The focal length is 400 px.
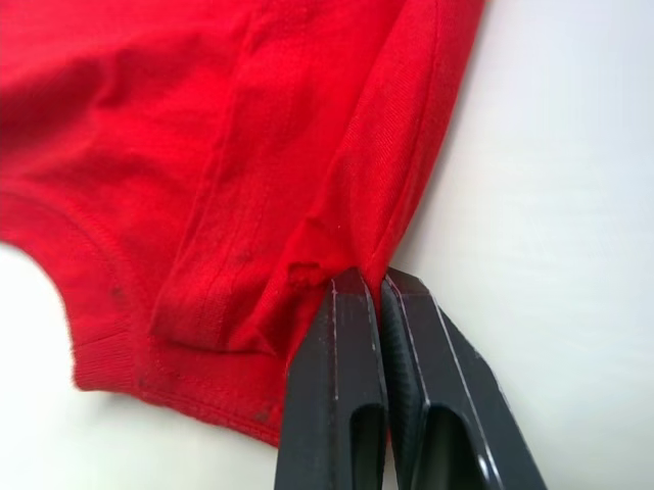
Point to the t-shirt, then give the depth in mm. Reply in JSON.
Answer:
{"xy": [205, 153], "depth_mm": 126}

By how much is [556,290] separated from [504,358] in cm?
1.9

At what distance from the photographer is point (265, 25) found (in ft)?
0.390

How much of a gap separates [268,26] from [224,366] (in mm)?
98

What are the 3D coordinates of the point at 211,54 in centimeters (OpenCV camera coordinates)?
(-3.9, -6.4, 13.3)

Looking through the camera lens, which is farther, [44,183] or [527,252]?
[44,183]

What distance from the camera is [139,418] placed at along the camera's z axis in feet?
0.358

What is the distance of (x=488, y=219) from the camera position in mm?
96

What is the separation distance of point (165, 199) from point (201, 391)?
0.203ft

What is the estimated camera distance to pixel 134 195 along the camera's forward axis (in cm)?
13.4

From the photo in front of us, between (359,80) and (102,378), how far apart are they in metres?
0.107

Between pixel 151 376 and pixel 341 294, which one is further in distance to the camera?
pixel 151 376

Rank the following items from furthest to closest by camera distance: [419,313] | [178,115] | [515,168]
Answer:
[178,115] → [515,168] → [419,313]

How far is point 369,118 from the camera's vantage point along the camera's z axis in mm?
96

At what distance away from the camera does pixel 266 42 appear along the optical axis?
119mm

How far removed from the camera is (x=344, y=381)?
0.197ft

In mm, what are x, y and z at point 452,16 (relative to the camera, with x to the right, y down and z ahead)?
(29, -53, 92)

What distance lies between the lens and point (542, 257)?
0.295ft
